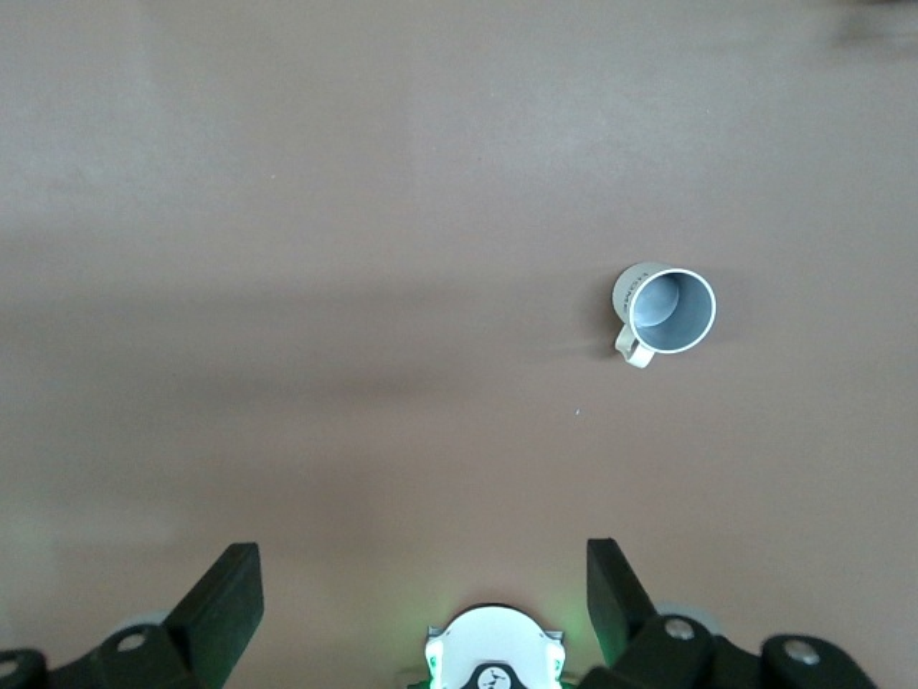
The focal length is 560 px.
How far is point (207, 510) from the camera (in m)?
0.734
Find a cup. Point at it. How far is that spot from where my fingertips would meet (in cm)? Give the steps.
Where the fingertips would meet: at (426, 549), depth ≈ 16.4 cm
Cup: at (664, 305), depth ≈ 62.6 cm
Forward = object depth − fingertip depth = 62.6 − 16.4 = 46.2 cm
Right of the fingertips ≈ 23.9 cm
Down from the fingertips ≈ -10.7 cm
Distance = √(forward² + right² + down²) = √(46.2² + 23.9² + (-10.7)²) = 53.1 cm
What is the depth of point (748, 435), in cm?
66.1
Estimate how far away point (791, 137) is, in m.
0.571
